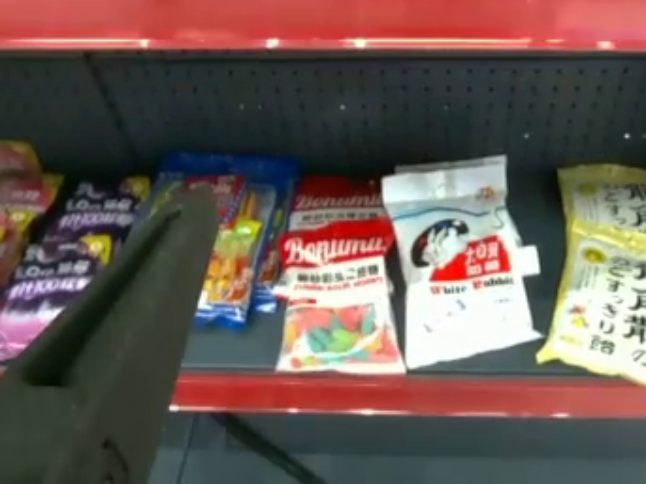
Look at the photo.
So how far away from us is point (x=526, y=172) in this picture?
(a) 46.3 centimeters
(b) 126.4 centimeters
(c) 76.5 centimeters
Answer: (c) 76.5 centimeters
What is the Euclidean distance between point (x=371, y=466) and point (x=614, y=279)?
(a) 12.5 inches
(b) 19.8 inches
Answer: (b) 19.8 inches
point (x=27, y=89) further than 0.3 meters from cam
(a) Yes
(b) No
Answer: (a) Yes
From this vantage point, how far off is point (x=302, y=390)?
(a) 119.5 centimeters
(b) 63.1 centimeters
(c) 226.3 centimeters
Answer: (b) 63.1 centimeters
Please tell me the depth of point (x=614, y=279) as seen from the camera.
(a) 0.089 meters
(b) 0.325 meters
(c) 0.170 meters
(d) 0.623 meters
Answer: (d) 0.623 meters
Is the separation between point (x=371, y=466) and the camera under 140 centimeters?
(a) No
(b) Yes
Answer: (b) Yes
